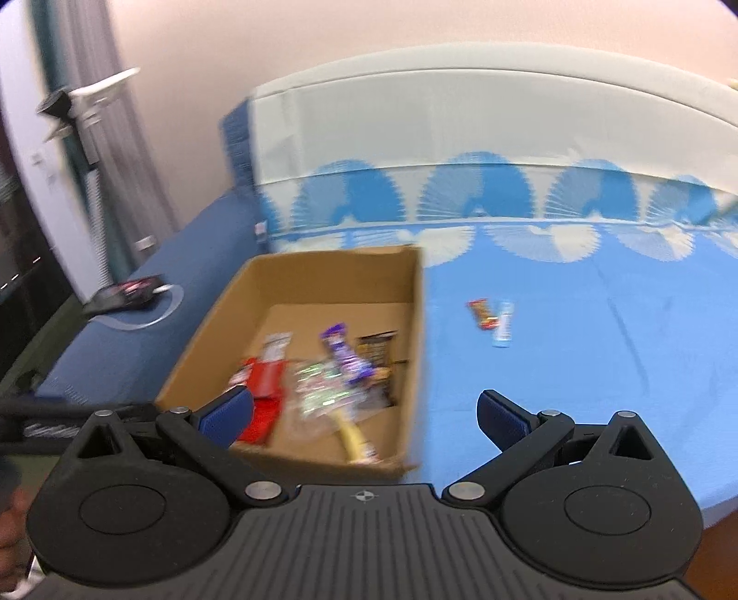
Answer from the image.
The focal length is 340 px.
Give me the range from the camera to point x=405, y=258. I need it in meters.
0.512 m

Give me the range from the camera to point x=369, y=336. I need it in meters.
0.489 m

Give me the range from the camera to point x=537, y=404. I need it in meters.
0.397 m

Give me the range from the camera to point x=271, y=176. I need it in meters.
0.751 m

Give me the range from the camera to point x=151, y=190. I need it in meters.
0.957 m

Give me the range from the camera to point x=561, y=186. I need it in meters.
0.665 m

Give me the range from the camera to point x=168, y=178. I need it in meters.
1.014 m

